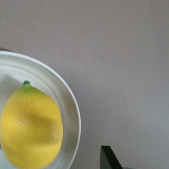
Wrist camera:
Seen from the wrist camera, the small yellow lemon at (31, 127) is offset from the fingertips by thirteen millimetres to the left.
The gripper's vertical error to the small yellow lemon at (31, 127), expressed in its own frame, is twenty-six millimetres up.
